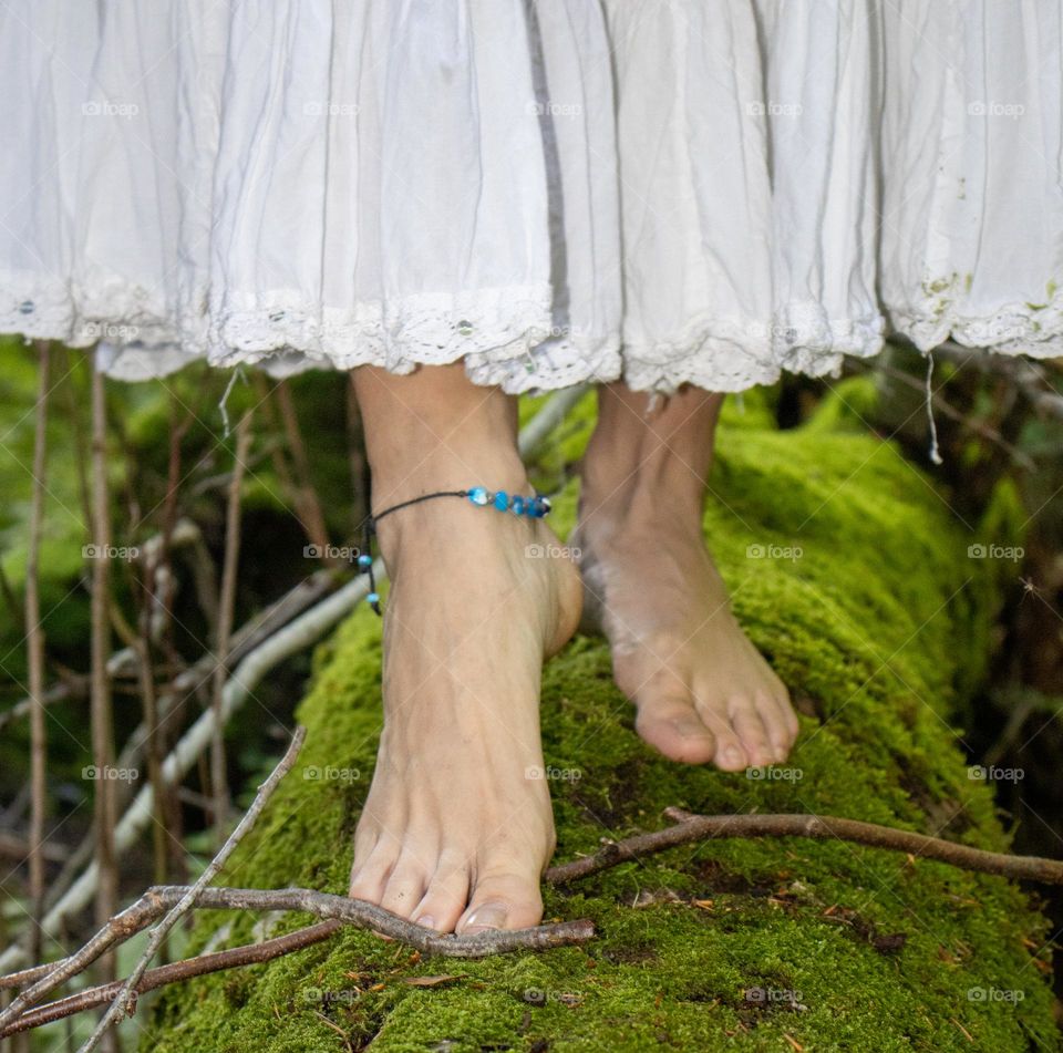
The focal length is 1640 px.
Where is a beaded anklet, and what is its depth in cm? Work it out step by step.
Pixel: (475, 497)
Edge pixels: (358, 557), (548, 497)
Apparent size = sqrt((548 - 358)^2 + (557 - 497)^2) = 199 px
Physical size ≈ 8.8 cm
Distance = focal length * physical size / apparent size = 1640 * 8.8 / 199 = 72.5 cm
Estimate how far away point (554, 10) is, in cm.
65.1
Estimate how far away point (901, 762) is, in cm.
81.5
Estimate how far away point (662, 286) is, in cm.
67.9
